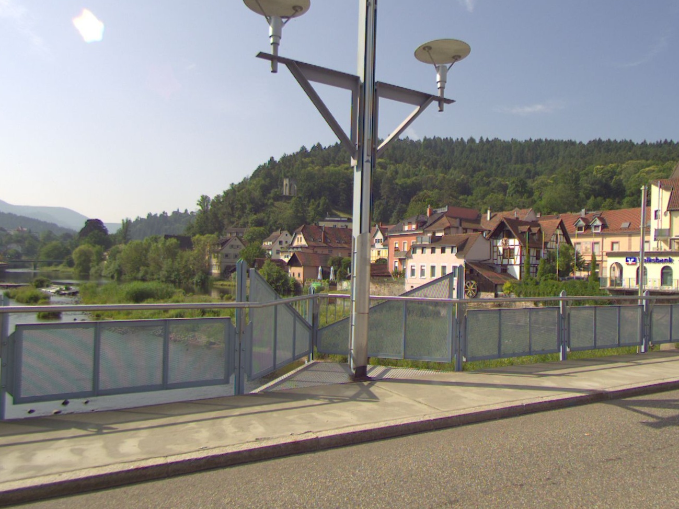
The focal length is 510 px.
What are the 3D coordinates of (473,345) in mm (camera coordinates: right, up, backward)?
(1995, -1298, -7553)

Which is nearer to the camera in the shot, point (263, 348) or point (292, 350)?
point (263, 348)

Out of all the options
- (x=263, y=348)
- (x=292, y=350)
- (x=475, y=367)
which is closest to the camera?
(x=263, y=348)

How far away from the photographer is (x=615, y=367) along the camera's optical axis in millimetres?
7397

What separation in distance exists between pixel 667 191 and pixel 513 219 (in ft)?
66.5

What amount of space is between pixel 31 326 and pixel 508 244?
251 feet

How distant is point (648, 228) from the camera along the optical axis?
228 feet

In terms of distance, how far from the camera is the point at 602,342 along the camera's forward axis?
896cm

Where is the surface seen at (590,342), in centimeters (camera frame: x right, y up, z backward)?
(436, -146, -877)

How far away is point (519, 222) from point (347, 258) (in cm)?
7495

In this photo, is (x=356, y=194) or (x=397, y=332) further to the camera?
(x=397, y=332)

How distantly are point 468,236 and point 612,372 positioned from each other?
71.7 m

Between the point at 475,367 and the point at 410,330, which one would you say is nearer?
the point at 410,330

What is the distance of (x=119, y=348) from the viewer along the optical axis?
5261 mm

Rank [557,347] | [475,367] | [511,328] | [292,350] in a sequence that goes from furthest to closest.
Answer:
1. [475,367]
2. [557,347]
3. [511,328]
4. [292,350]

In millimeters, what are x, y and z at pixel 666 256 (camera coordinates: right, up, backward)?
(33936, -180, -52595)

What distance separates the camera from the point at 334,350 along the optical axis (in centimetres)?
781

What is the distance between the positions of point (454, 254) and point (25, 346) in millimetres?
74495

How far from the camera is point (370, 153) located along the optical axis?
6.79 metres

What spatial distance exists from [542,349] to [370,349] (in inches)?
114

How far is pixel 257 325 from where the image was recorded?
6.25 meters

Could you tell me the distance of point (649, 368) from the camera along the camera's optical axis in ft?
24.0

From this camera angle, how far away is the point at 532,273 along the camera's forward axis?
252 ft
